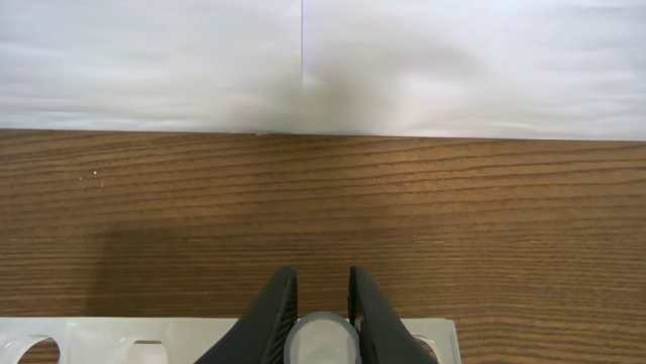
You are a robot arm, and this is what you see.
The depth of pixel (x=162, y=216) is 0.23 m.
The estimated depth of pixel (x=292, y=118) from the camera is 0.26 m.
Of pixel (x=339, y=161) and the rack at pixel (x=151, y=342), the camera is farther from pixel (x=339, y=161).
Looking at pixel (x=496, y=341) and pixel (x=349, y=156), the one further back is pixel (x=349, y=156).
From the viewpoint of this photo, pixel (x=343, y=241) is 0.23 m away.
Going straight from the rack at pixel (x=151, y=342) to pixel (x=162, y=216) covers 0.13 m.
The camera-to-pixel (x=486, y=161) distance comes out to 0.26 m.
